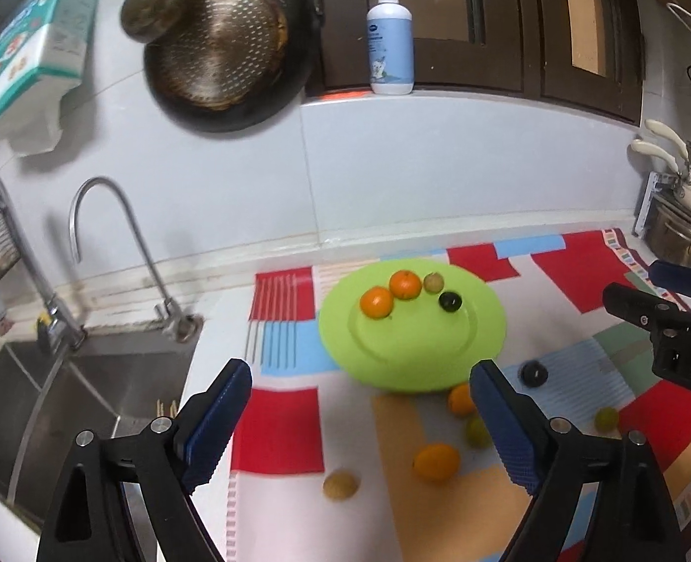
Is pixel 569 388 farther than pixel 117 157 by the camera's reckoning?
No

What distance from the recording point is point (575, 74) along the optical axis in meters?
0.343

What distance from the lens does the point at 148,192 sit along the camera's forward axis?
0.363 m

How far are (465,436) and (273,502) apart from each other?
0.175 meters

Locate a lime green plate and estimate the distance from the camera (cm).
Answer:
(414, 365), 29.6 cm

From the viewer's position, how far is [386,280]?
403mm

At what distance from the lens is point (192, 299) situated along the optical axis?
1.444 ft

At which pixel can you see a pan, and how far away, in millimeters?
[229,46], 239 millimeters

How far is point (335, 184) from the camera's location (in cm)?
39.6

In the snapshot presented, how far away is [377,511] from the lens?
0.189 meters

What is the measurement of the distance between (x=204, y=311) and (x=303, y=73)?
346 mm

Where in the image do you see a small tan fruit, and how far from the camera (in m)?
[433, 282], 0.375 m

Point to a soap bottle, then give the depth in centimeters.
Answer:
[389, 42], 29.0 centimeters

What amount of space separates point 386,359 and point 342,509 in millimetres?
160

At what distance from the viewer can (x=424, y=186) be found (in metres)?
0.407

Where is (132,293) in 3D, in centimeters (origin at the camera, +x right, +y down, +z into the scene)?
(-37.3, 2.2, 44.1)

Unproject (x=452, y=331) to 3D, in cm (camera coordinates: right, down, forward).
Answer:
(12.2, 5.8, 32.9)

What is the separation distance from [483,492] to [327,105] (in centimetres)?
43.4

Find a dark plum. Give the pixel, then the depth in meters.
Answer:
[448, 301], 0.344 meters

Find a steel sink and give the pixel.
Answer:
(66,399)

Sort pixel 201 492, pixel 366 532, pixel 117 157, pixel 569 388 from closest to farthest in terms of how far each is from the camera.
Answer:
pixel 366 532 < pixel 201 492 < pixel 569 388 < pixel 117 157

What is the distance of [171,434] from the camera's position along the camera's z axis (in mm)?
67

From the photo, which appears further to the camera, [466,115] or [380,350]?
[466,115]
